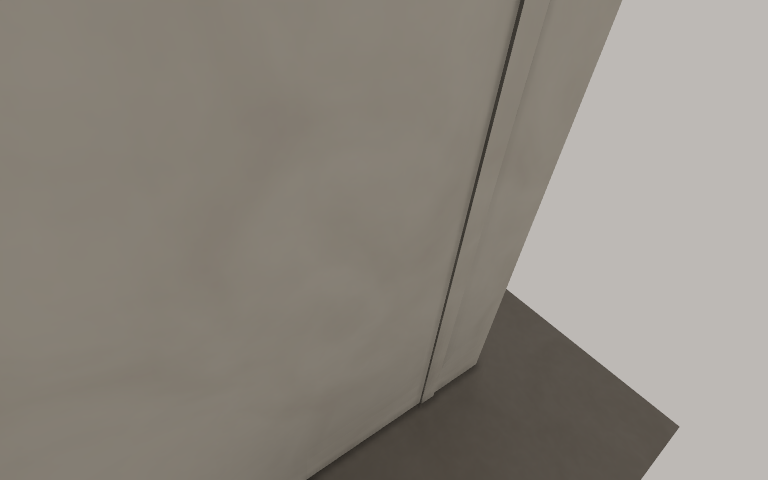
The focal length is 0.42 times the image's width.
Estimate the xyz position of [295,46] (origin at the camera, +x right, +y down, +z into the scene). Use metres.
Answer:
(-0.125, -0.273, 0.472)

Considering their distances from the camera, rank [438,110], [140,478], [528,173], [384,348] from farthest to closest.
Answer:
[384,348] > [528,173] > [140,478] > [438,110]

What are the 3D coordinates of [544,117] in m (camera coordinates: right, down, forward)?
(0.437, -0.334, 0.911)

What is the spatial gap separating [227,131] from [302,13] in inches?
7.55

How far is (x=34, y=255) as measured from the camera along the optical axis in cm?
43.2

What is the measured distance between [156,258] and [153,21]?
326mm

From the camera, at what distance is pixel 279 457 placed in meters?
1.11

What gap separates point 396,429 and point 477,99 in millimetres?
1413

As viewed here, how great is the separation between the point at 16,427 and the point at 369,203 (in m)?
0.70

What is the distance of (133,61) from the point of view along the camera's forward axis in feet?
1.26

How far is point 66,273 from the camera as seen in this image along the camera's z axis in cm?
46.4

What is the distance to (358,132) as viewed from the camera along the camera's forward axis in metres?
0.61

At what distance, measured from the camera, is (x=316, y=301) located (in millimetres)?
792

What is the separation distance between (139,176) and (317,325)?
1.709ft

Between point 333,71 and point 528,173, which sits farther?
point 528,173

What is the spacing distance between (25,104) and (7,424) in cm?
52.0

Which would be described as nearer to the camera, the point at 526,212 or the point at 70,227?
the point at 70,227

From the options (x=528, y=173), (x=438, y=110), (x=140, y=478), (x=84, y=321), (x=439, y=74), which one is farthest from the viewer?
(x=528, y=173)

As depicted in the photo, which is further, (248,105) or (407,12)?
(407,12)

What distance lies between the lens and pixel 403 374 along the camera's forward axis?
1.32m

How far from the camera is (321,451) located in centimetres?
127.9

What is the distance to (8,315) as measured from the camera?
452 millimetres

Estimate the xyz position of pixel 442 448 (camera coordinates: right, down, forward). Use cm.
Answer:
(25.6, 91.3, 146.5)
